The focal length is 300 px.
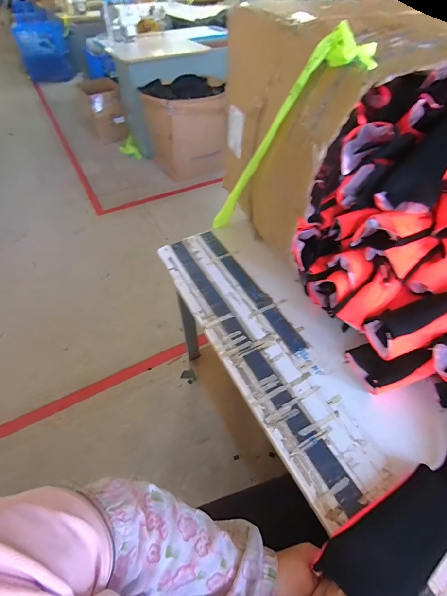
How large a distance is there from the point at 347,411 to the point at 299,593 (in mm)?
266

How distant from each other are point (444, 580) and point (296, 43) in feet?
2.66

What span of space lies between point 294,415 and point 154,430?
0.90 metres

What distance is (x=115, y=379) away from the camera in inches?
53.61

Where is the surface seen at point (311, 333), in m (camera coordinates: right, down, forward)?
(0.188, 0.075, 0.639)

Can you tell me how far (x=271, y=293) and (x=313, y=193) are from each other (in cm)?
25.6

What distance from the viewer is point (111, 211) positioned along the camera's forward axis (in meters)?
2.20

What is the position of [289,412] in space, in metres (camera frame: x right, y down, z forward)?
(0.118, 0.204, 0.532)

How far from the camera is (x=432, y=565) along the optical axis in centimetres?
38.1

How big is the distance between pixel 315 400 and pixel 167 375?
36.83 inches

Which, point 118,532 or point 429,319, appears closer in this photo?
point 118,532

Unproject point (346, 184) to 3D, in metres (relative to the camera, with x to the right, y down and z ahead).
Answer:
(0.242, -0.224, 0.592)

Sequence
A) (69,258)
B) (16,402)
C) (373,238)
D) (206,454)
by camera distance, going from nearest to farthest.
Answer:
(373,238)
(206,454)
(16,402)
(69,258)

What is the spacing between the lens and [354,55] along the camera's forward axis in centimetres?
41.6

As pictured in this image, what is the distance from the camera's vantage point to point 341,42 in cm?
42.2

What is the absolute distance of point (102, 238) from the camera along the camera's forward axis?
7.070 feet

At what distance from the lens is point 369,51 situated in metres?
0.41

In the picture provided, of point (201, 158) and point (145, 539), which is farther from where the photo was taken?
point (201, 158)

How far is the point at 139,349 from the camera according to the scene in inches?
60.57

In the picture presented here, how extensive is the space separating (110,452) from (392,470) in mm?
1081

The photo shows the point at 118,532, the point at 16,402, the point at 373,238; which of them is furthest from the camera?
the point at 16,402

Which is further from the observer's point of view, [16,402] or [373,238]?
[16,402]

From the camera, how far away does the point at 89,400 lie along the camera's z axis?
1.30 m
